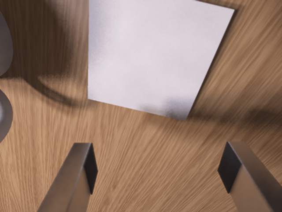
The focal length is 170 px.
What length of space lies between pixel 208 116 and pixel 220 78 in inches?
1.34

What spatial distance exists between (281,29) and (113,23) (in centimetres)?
9.8

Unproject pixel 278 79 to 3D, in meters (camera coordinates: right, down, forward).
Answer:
(0.093, -0.018, 0.119)

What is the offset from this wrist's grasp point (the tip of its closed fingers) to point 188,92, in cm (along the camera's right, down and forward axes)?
(2.4, -3.9, 2.5)

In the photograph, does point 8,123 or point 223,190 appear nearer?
point 8,123

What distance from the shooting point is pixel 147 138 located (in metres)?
0.166

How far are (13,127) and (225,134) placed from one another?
0.208 meters

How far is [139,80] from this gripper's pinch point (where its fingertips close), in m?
0.054

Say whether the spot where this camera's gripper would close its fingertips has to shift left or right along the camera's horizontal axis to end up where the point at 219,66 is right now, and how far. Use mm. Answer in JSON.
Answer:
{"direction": "right", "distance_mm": 43}

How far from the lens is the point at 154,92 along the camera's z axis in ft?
0.419

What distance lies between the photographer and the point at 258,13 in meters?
0.099

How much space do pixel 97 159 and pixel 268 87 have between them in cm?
17.0

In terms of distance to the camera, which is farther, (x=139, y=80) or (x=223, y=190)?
(x=223, y=190)

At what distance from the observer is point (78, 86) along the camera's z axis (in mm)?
142

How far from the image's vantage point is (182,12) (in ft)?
0.317

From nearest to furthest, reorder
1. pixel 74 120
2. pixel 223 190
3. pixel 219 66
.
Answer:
1. pixel 219 66
2. pixel 74 120
3. pixel 223 190

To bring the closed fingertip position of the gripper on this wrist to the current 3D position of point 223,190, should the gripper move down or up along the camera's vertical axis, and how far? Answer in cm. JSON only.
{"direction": "down", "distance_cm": 6.5}

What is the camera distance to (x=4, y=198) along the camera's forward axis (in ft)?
0.918

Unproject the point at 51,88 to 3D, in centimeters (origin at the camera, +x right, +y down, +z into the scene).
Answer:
(-7.5, -1.5, 14.7)

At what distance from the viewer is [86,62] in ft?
0.425

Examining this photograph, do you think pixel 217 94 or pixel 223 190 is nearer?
pixel 217 94

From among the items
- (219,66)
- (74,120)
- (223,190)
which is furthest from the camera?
(223,190)

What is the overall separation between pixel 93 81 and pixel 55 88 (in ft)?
0.132

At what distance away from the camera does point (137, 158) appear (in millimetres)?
184

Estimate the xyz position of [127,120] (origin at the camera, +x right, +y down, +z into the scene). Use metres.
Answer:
(-0.012, 0.012, 0.156)

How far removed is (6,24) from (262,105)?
0.193 meters

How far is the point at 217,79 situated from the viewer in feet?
0.408
